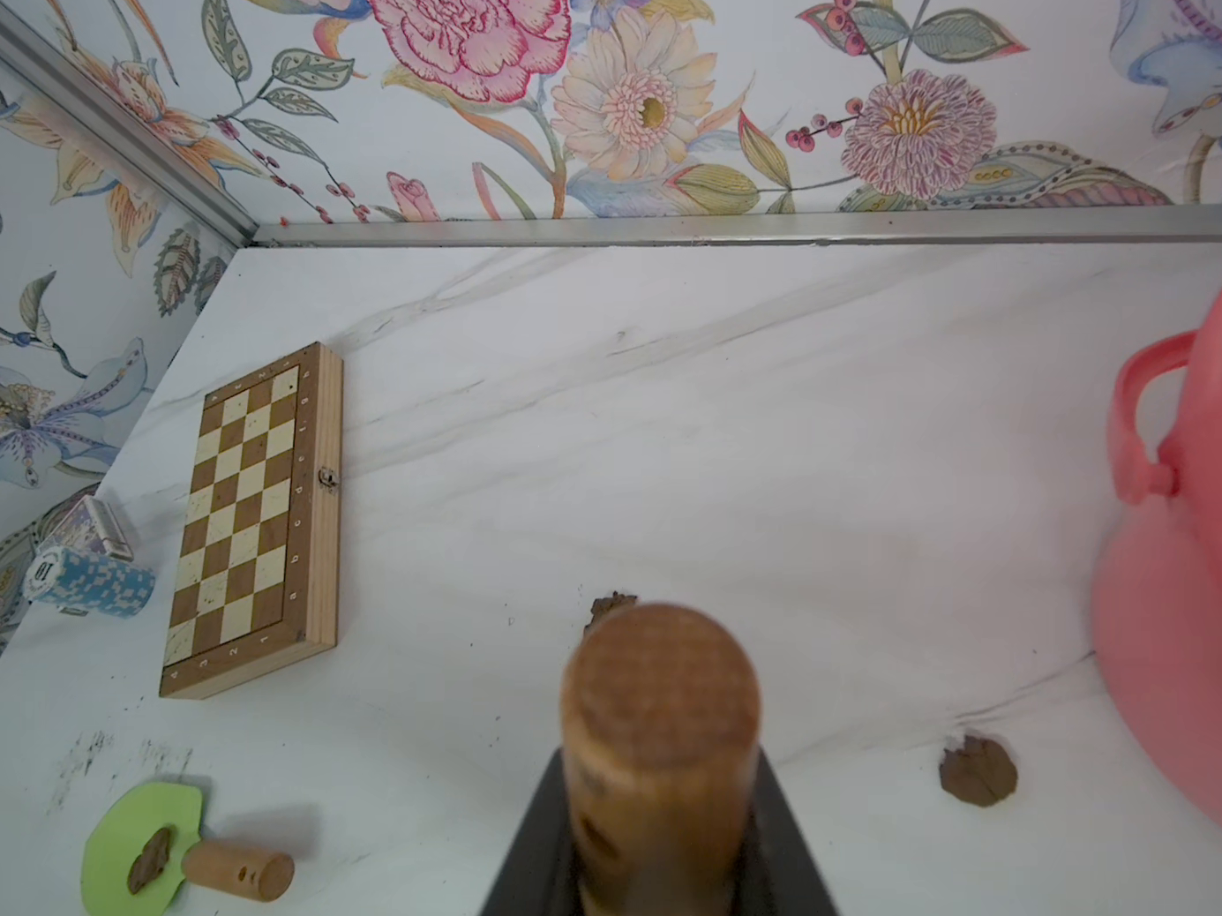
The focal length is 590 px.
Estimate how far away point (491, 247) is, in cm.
54.4
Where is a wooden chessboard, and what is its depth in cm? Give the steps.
Pixel: (261, 525)
Endpoints: (245, 680), (291, 355)
Apparent span = sqrt((291 - 245)^2 + (680 - 355)^2) = 328 px
True span ≈ 24.3 cm
Depth = focal length * true span / apparent span = 590 * 24.3 / 328 = 43.7 cm
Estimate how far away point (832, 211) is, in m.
0.45
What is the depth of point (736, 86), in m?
0.39
